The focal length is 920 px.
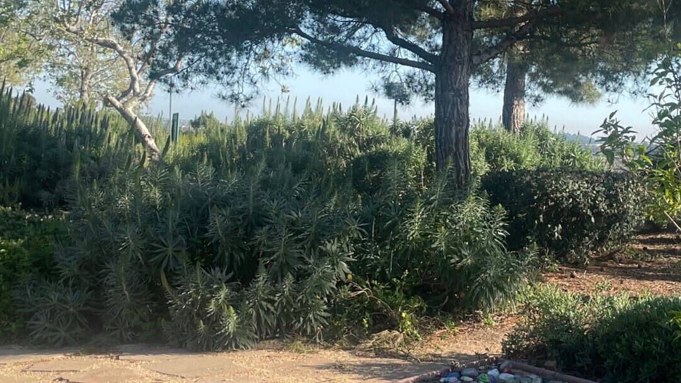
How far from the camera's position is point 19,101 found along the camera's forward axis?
16294 mm

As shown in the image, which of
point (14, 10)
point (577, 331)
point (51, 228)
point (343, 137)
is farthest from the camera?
point (14, 10)

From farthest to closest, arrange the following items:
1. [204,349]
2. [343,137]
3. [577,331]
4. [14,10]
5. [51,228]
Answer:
[14,10], [343,137], [51,228], [204,349], [577,331]

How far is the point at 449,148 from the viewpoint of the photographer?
407 inches

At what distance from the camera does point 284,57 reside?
12.0 metres

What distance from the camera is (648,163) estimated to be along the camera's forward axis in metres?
3.11

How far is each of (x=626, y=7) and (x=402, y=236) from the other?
10.7 ft

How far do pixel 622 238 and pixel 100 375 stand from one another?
20.9 ft

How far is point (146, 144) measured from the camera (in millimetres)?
16000

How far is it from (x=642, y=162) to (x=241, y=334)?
182 inches

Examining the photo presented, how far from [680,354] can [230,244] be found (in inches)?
147

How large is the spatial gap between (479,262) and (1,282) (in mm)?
3898

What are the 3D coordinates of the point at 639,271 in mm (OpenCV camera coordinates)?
(3445, 924, 10231)

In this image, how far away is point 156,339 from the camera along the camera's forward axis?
7574 millimetres

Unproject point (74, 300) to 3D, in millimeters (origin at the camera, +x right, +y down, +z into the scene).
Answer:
(-2047, 865, 7707)

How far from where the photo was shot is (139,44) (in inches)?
484

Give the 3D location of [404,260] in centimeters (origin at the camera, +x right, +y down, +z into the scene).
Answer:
(56, 59, 794)

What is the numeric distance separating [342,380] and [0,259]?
342cm

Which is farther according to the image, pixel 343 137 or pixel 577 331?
pixel 343 137

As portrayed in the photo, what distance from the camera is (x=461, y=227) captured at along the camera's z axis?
26.2 ft

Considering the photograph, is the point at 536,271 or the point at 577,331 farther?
the point at 536,271

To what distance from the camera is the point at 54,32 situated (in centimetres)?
1998

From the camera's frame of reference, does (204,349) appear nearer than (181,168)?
Yes
